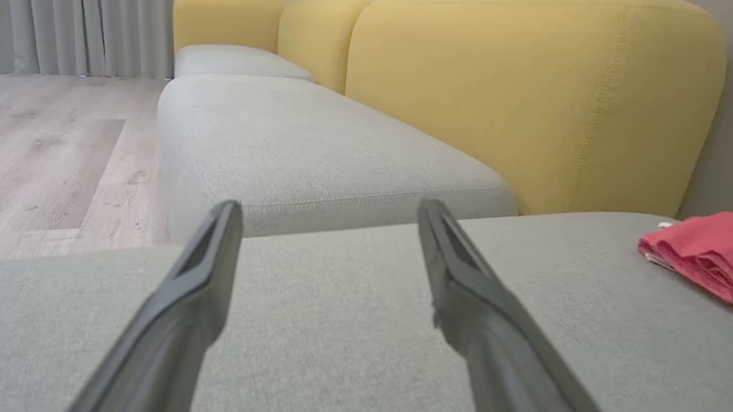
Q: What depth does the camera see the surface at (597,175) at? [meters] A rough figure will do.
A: 0.77 m
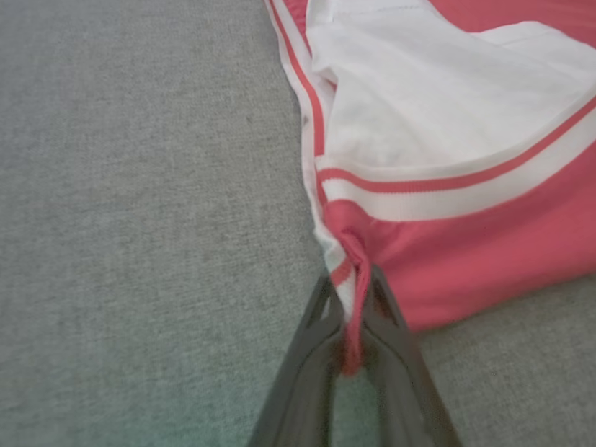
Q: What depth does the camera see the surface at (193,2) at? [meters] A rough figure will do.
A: 0.20 m
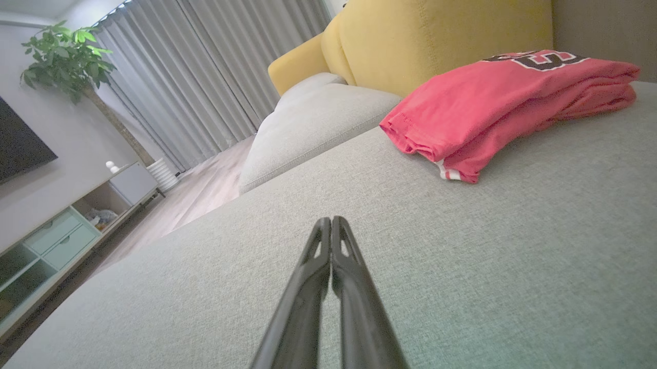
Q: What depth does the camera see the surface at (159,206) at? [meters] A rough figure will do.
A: 2.64 m
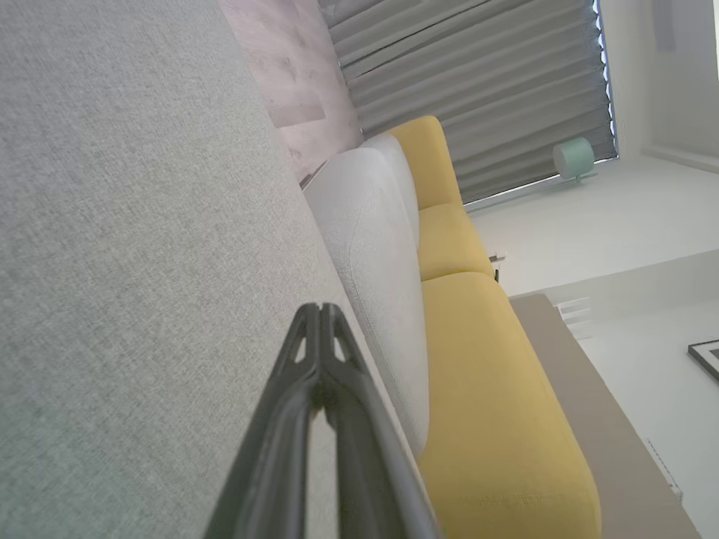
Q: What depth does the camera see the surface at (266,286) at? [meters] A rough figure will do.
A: 0.24 m
